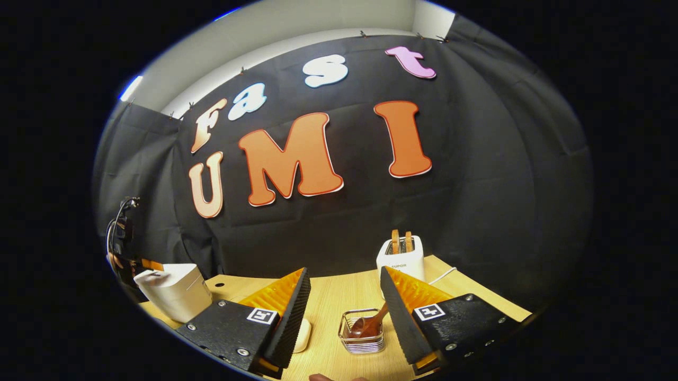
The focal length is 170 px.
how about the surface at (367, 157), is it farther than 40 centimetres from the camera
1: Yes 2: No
1: Yes
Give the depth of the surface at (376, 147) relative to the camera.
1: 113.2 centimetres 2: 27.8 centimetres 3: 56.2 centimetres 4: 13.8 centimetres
3: 56.2 centimetres
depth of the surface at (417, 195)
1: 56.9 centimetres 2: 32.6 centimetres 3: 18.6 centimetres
1: 56.9 centimetres
